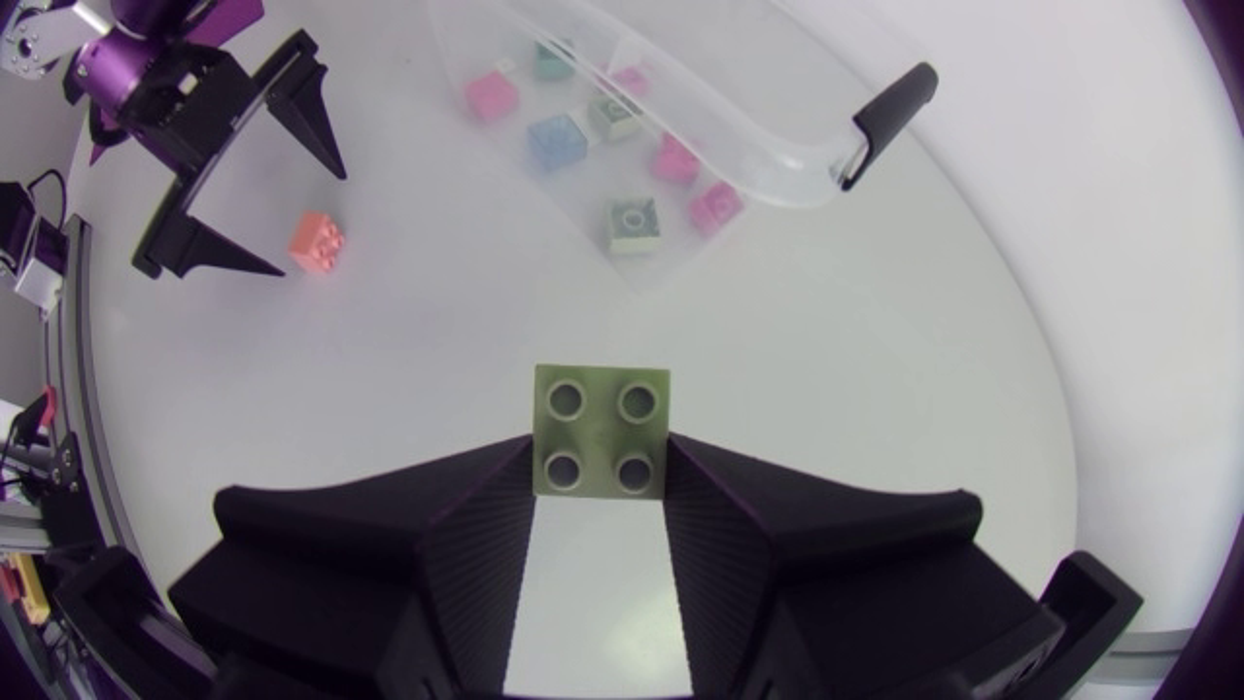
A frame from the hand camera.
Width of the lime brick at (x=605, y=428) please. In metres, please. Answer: 0.031 m.
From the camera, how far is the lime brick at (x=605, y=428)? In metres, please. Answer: 0.099 m.
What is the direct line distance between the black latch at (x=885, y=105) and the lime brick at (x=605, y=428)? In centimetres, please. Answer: 14.3 cm.
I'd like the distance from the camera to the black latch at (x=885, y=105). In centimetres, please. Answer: 11.9 cm.
